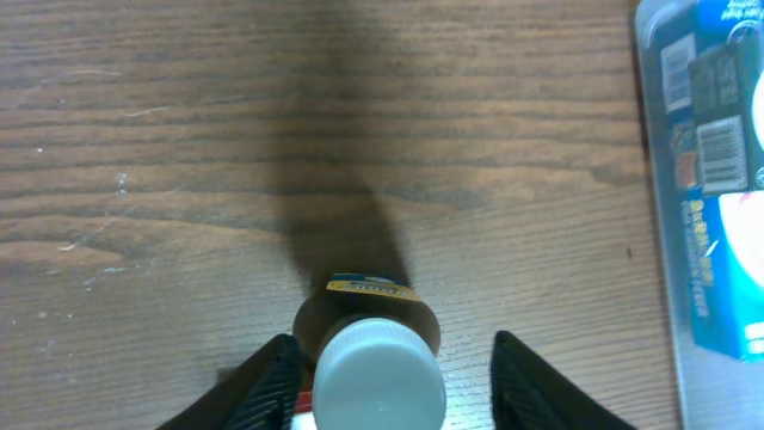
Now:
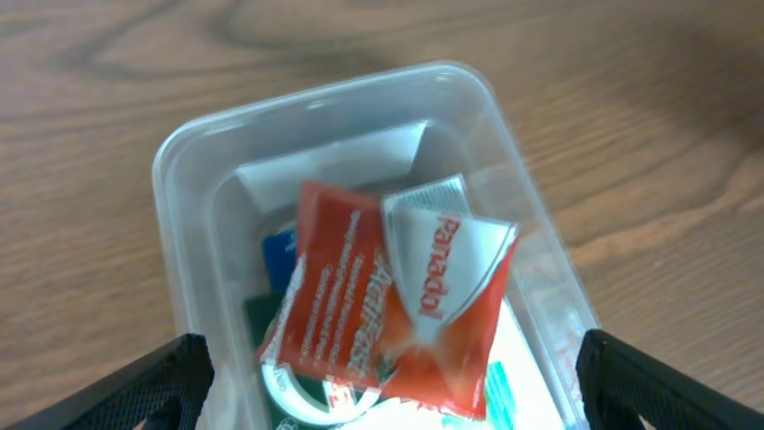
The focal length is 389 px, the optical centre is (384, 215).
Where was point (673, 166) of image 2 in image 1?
out of view
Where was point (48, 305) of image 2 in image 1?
[423, 40]
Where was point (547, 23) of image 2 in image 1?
out of view
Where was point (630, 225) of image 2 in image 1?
out of view
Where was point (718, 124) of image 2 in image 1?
out of view
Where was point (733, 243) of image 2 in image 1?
out of view
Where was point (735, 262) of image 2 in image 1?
out of view
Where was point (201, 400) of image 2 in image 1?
on the gripper
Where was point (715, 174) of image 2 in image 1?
out of view
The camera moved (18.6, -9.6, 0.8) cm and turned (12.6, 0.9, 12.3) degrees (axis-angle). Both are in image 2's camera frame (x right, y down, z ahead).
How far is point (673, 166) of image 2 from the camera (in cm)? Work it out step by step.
Match in image 1: out of view, so can't triangulate
Estimated depth ≈ 26.7 cm
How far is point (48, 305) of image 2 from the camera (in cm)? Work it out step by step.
Match in image 1: (423, 40)
Lens distortion: small
Without the rotation = (423, 40) rotated by (-12.6, -0.9, -12.3) degrees = (388, 131)
Shift in x = 388 - 48 = 340 px
Pixels from centre = 388 - 384 = 4 px
Depth = (focal length * move right - pixels from centre * move ahead) / shift = (389 * 18.6 - 4 * 0.8) / 340 = (7235.4 - 3.2) / 340 = 7232.2 / 340 = 21.3 cm
